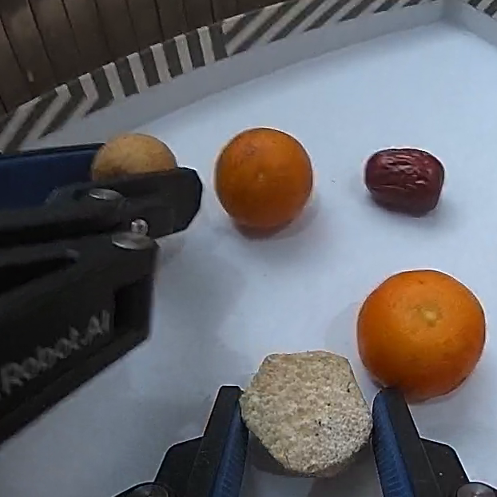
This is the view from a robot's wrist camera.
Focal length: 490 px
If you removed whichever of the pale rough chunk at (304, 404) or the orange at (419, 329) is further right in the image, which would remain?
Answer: the pale rough chunk
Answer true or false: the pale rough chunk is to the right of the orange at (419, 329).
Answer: false
